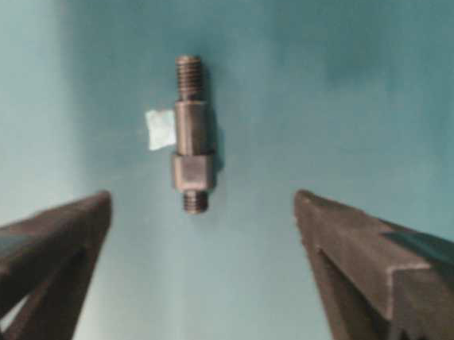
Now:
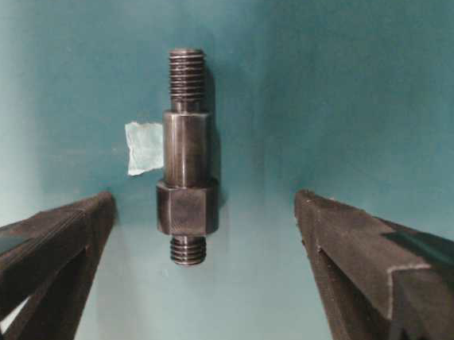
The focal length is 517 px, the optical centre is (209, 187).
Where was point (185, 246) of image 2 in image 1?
[193, 199]
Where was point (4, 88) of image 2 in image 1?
[59, 89]
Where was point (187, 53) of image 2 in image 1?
[188, 59]
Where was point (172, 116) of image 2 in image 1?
[180, 104]
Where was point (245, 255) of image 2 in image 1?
[238, 207]
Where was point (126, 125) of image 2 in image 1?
[146, 113]
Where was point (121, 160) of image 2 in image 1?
[143, 139]
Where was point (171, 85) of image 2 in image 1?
[178, 82]
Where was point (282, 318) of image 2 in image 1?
[269, 256]
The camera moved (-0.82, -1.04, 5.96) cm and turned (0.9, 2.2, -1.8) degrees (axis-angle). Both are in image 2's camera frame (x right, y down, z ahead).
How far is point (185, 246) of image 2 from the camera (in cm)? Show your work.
Same point in image 1: (193, 199)
Lens distortion: small
With the camera's turn undone = (193, 199) rotated by (-0.9, -2.2, 1.8) degrees = (173, 206)
Shift in y = 206 - 246 = -40 px
Pixels from centre = 206 - 187 = 19 px
Depth = (focal length * move down - pixels from centre * move ahead) / shift = (517 * (-1.04) - 19 * 5.96) / (-40) = (-537.68 - 113.24) / (-40) = -650.92 / (-40) = 16.3 cm
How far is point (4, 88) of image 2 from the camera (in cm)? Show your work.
Same point in image 1: (59, 89)
Lens distortion: small
With the camera's turn undone = (59, 89) rotated by (-0.9, -2.2, 1.8) degrees = (41, 91)
Shift in x = 41 - 4 = 37 px
Pixels from centre = 41 - 209 = -168 px
Depth = (focal length * move right - pixels from centre * move ahead) / shift = (517 * (-0.82) - (-168) * 5.96) / 37 = (-423.94 - (-1001.28)) / 37 = 577.34 / 37 = 15.6 cm
